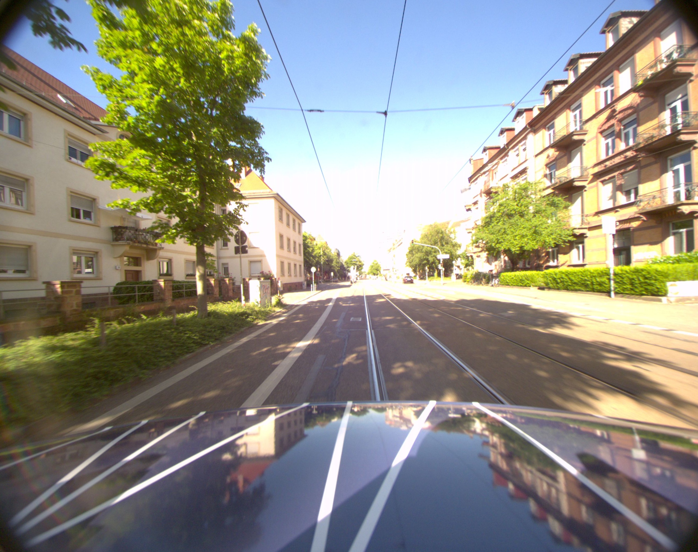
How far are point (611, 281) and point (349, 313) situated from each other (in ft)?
40.0

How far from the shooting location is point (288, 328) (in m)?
8.47

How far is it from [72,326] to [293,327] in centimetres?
644

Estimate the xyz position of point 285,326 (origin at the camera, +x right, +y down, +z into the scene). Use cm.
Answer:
(-231, 170, 879)

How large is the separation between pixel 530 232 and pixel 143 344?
23524 mm

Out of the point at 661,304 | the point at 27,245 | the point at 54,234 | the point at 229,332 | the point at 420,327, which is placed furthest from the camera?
the point at 54,234

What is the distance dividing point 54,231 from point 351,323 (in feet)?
49.5

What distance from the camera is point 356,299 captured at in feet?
61.0

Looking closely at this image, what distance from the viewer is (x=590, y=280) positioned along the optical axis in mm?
12468

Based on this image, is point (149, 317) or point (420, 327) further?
point (149, 317)

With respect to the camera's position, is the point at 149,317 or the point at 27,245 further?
the point at 27,245

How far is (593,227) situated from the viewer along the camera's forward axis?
1810 centimetres

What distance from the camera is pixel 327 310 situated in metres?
12.4

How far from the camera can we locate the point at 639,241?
600 inches

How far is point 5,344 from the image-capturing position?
5943mm

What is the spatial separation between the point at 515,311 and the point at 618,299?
17.1 feet

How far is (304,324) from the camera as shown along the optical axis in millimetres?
8938

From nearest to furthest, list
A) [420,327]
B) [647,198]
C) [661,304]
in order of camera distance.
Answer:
1. [420,327]
2. [661,304]
3. [647,198]

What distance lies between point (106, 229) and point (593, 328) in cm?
2273

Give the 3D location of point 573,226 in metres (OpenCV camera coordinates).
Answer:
(18.26, -4.31, 20.08)

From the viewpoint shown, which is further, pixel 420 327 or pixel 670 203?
pixel 670 203

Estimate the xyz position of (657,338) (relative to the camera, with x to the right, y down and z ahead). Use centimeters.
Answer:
(744, 146, 594)

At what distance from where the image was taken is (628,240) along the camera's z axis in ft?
56.2
